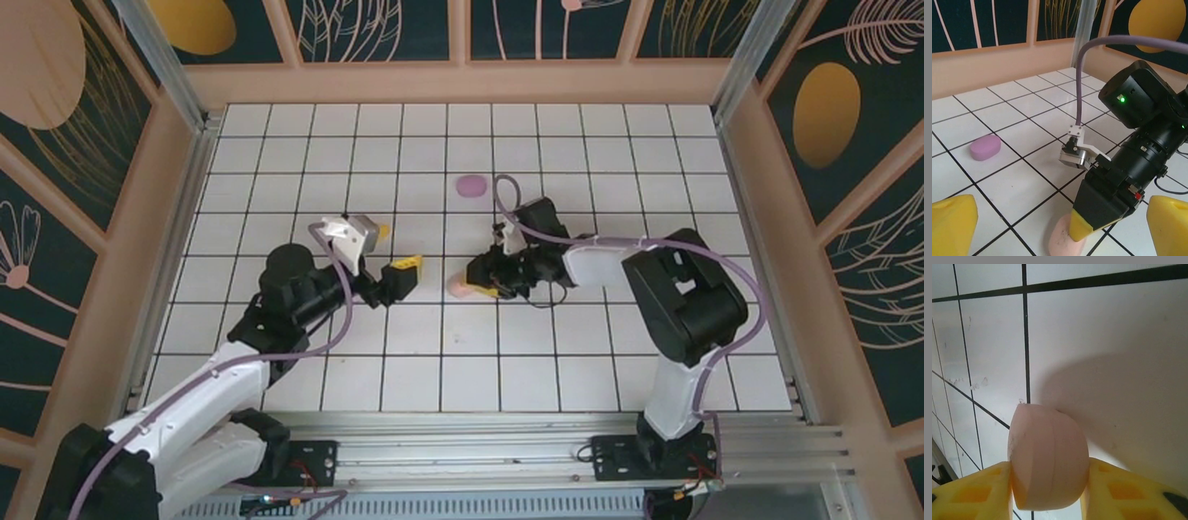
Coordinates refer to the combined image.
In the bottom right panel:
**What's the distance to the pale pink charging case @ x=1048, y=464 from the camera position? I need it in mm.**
Approximately 79 millimetres

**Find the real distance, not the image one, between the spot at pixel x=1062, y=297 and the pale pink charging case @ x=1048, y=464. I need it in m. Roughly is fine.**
Approximately 0.07 metres

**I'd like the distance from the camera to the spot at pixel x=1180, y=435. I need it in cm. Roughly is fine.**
Approximately 7 centimetres

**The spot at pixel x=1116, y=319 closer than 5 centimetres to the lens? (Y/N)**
N

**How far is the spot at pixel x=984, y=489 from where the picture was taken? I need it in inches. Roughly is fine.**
Approximately 3 inches

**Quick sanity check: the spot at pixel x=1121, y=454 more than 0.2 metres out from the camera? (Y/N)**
N

